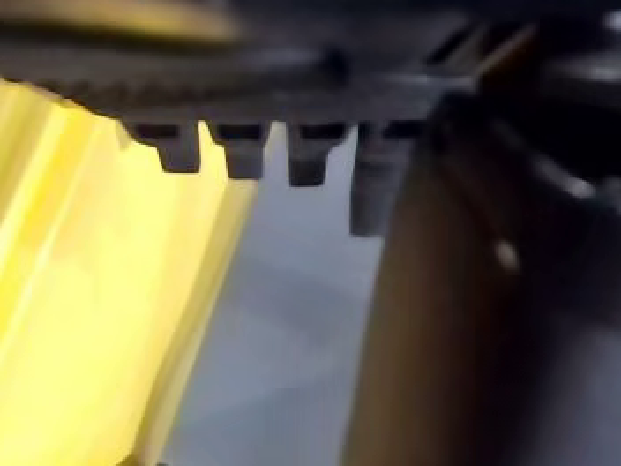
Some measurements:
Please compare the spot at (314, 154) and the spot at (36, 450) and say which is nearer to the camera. The spot at (314, 154)
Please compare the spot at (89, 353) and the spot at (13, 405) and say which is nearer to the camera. The spot at (13, 405)
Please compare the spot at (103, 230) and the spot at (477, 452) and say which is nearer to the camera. The spot at (477, 452)
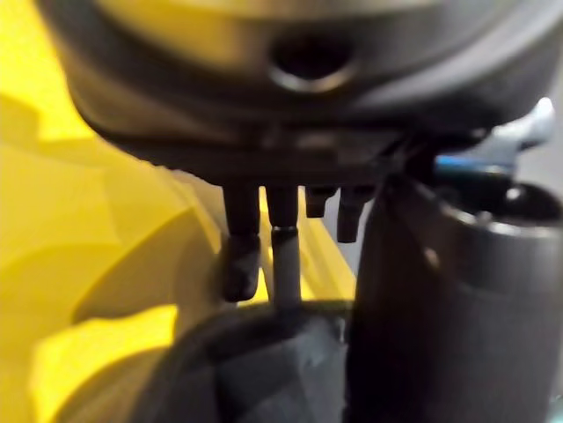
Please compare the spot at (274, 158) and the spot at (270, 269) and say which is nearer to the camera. The spot at (274, 158)
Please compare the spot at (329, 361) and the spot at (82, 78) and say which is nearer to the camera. The spot at (82, 78)
